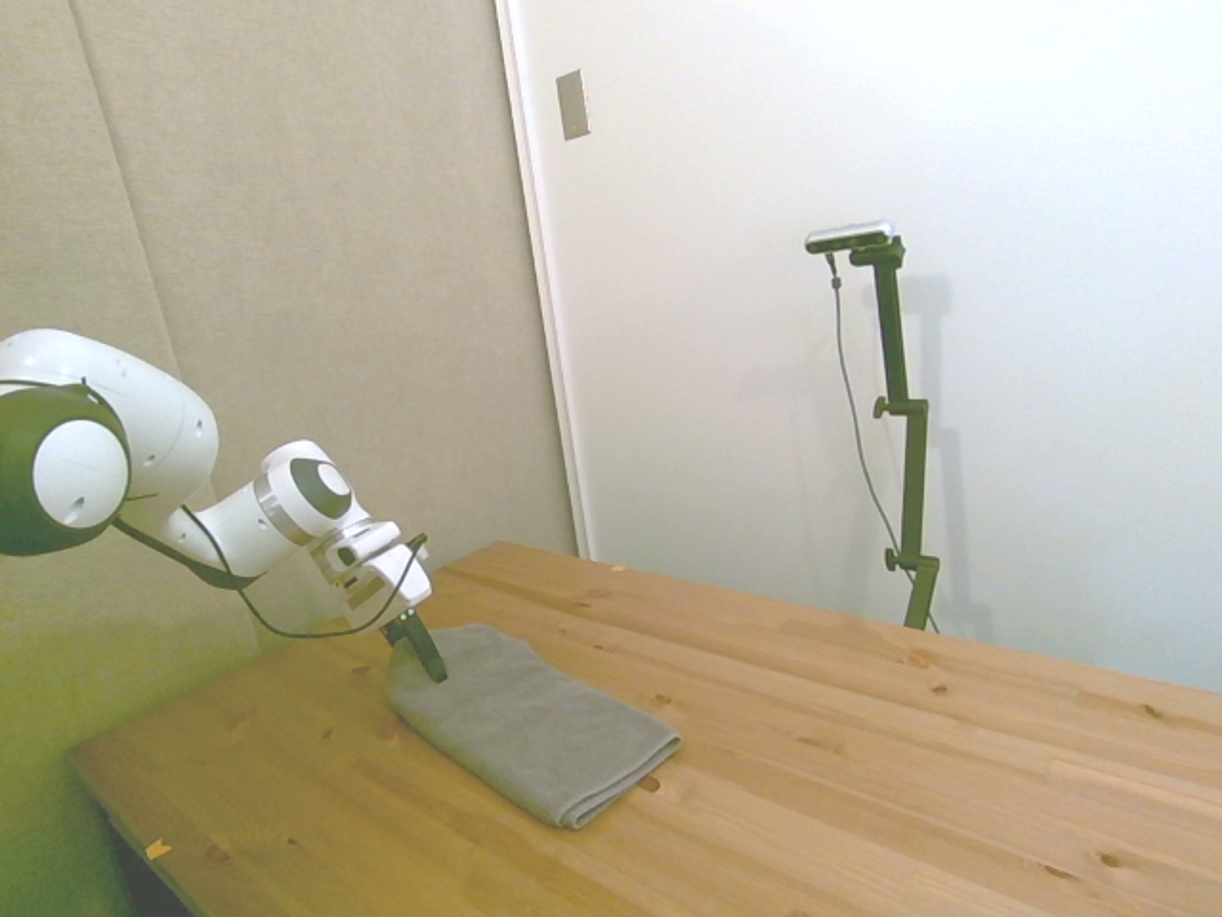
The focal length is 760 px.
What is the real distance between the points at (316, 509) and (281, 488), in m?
0.04
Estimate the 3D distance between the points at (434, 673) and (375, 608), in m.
0.11
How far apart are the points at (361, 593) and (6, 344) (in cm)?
50.3
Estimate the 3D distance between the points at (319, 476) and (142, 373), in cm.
27.5
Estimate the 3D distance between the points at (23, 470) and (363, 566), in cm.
47.6
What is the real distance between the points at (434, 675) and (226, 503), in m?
0.32
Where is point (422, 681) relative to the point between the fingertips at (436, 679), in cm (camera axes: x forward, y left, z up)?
0.8, 1.9, -0.5
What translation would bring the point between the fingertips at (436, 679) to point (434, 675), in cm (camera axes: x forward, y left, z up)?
-2.6, -0.4, 1.2
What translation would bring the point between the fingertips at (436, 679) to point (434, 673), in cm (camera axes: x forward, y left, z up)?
-2.5, -0.3, 1.4
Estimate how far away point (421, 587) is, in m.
0.89
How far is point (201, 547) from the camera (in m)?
0.80
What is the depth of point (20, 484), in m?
0.44
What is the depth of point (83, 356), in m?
0.55
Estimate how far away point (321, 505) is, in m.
0.85
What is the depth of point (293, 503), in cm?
83.3
